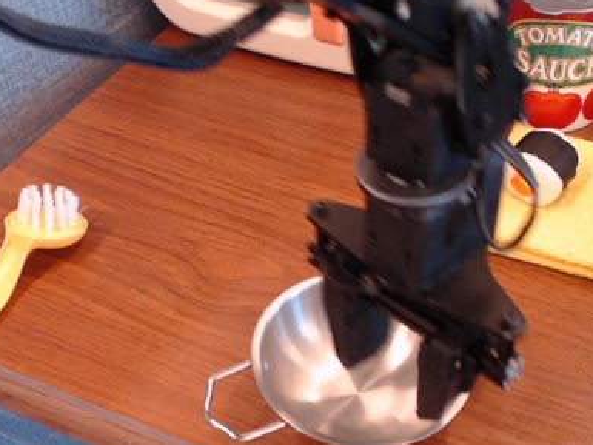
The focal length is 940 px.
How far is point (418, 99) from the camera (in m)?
0.28
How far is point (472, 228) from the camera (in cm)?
33.4
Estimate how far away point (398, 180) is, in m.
0.30
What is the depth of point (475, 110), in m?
0.28
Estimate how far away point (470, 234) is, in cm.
33.6
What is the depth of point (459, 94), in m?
0.27
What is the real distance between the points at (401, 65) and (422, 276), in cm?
7.4
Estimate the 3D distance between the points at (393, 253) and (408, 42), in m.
0.10
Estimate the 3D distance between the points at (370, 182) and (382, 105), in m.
0.03
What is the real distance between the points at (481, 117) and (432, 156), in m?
0.02
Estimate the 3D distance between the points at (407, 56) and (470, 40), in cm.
4.3
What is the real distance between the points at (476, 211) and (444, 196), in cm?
3.4
